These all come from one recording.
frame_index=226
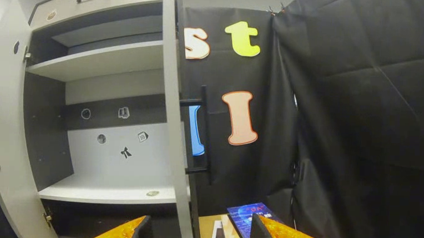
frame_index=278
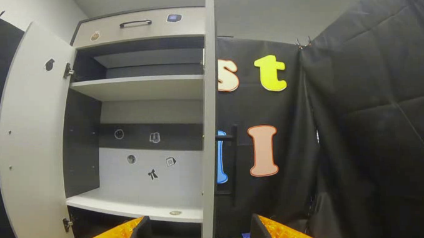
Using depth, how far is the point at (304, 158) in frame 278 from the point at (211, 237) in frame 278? 1.016 meters
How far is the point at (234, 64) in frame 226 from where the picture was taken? 1.147 meters
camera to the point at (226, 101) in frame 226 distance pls 1.115 meters
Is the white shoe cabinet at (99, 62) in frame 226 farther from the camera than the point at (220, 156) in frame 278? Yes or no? no
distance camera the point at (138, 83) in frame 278 0.586 meters
